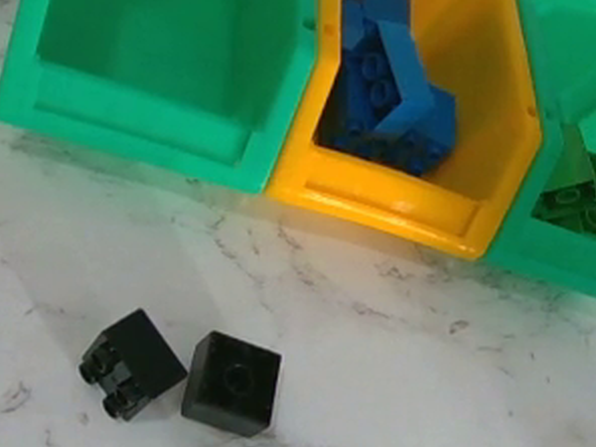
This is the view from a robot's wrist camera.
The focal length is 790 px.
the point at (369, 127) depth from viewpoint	393 mm.
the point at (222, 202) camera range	377 mm.
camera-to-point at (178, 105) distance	330 mm.
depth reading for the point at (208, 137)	338 mm.
